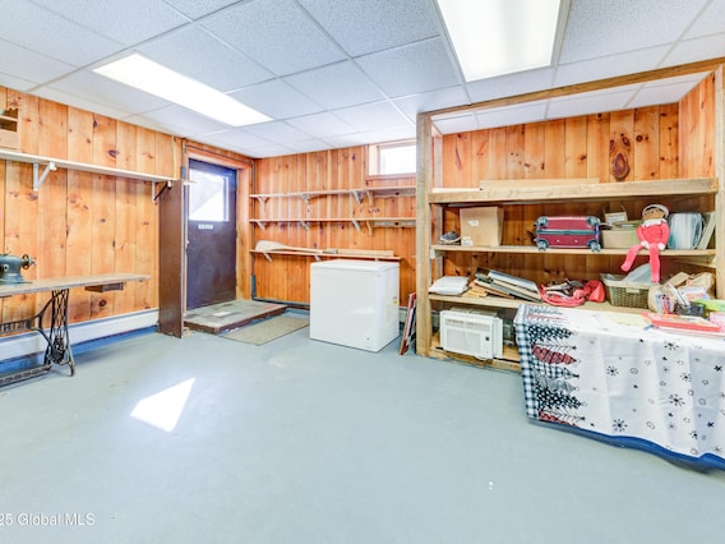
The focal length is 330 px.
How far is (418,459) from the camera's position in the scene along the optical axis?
5.69ft

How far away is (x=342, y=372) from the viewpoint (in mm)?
2869

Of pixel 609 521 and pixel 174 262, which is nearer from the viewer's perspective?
pixel 609 521

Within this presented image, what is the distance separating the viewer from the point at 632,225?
8.22 feet

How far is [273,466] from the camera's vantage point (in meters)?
1.68

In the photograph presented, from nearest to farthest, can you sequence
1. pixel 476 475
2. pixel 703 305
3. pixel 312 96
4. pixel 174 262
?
pixel 476 475 < pixel 703 305 < pixel 312 96 < pixel 174 262

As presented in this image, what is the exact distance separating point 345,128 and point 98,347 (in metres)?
3.44

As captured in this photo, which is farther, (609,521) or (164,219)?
(164,219)

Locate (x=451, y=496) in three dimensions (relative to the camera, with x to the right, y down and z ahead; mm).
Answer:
(403, 1007, 1478)

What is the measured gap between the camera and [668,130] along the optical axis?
112 inches

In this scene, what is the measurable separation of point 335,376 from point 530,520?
5.66 feet

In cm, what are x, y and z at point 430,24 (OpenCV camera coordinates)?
(40, -142, 190)

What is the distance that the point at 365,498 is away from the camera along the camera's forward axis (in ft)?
4.83

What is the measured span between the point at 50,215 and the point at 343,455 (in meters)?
3.52

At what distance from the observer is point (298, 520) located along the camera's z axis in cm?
137

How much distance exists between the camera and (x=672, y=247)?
2.32 meters

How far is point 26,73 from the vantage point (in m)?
2.60

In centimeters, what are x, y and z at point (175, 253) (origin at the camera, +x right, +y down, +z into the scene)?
(-208, -21, 380)

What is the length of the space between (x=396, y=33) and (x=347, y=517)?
2536 mm

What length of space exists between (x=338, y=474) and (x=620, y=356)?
164cm

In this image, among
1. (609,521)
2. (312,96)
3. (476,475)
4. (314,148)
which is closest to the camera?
(609,521)

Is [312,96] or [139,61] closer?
[139,61]

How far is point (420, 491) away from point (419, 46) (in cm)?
252
